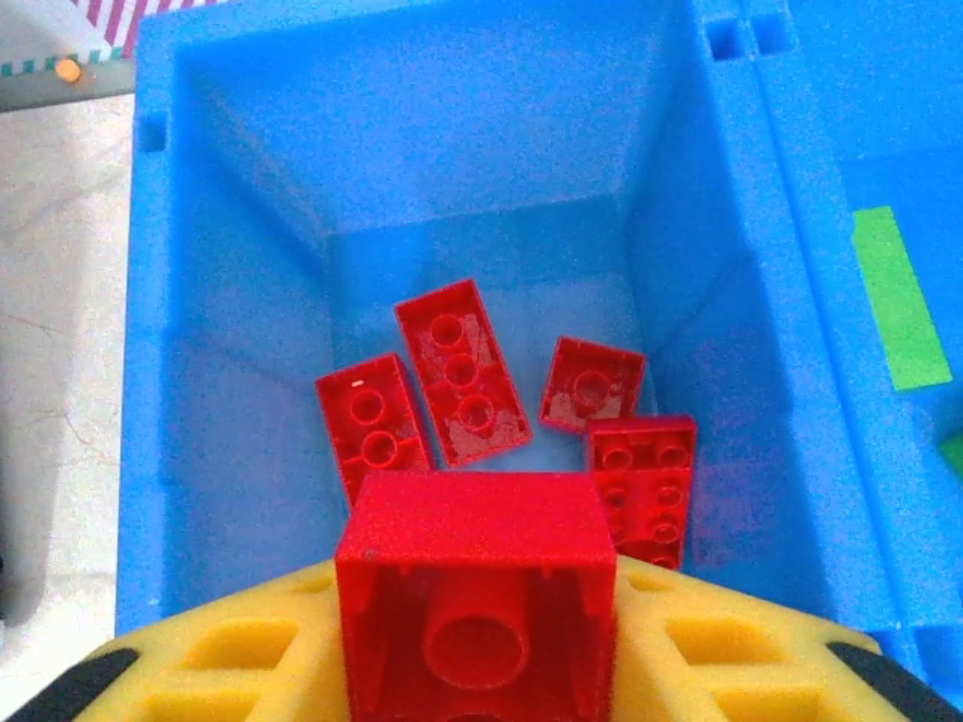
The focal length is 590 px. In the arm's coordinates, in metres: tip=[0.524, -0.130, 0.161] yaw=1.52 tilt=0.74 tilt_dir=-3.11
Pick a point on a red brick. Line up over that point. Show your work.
Red brick: pixel (476, 558)
Where the gripper would land: (478, 586)
Gap right in the image ≈ 0.002 m
Gap up in the image ≈ 0.005 m
Image right, in the arm's axes = (cos(yaw), sin(yaw)) = (cos(1.52), sin(1.52)) = (0.051, 0.999)
Image up, in the arm's axes = (-sin(yaw), cos(yaw)) = (-0.999, 0.051)
Move = gap right × image right + gap up × image up = 0.002 × (0.051, 0.999) + 0.005 × (-0.999, 0.051) = (-0.005, 0.002) m
Goal = tip + move = (0.524, -0.130) + (-0.005, 0.002) = (0.519, -0.128) m
Length of the move = √((-0.005)² + 0.002²) = 0.005 m
Already lined up (within 0.02 m)? 0.005 < 0.02, so yes
